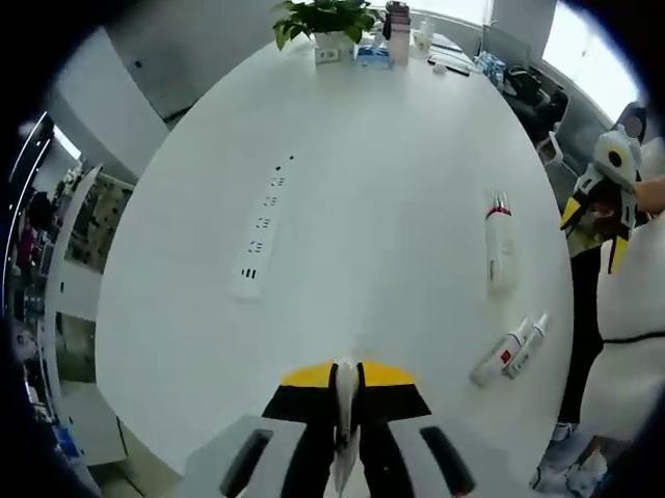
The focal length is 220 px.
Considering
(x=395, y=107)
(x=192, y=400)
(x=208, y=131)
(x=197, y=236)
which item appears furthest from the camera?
(x=208, y=131)

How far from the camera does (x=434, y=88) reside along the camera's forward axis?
0.43m

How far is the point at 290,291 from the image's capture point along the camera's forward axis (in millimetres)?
293

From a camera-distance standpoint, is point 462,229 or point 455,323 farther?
point 462,229

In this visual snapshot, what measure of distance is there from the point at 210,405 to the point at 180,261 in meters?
0.26

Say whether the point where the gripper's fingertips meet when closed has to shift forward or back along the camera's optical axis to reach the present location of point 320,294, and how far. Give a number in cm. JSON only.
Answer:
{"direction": "forward", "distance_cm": 16.4}

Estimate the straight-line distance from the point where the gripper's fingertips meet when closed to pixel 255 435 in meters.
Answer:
0.08

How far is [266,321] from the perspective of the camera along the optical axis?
0.28m

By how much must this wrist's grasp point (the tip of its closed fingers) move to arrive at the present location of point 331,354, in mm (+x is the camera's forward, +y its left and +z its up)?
(139, 11, -66)

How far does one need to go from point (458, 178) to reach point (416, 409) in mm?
376

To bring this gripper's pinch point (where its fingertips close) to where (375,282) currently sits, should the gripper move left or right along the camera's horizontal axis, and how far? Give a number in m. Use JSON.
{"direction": "right", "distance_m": 0.046}

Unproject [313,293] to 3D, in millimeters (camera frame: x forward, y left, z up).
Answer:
(290, 39, -40)

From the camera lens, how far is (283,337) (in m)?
0.28

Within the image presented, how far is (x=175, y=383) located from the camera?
0.26 meters

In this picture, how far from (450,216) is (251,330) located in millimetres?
340

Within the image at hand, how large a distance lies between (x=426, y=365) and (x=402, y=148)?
0.36 metres

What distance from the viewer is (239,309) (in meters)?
0.29

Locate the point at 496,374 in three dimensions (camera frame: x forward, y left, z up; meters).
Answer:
(0.208, -0.202, -0.146)

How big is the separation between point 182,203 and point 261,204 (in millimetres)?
217

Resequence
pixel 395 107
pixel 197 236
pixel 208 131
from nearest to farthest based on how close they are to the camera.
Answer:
pixel 197 236 < pixel 395 107 < pixel 208 131

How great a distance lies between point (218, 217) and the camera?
34.6 cm

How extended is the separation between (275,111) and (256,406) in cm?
61.4

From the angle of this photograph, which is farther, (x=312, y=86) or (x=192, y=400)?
(x=312, y=86)

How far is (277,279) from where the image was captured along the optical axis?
0.984ft

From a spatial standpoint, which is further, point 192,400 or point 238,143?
point 238,143

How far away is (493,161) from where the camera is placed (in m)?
0.34

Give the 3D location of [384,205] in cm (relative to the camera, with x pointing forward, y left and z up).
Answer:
(31.9, -6.4, 8.7)
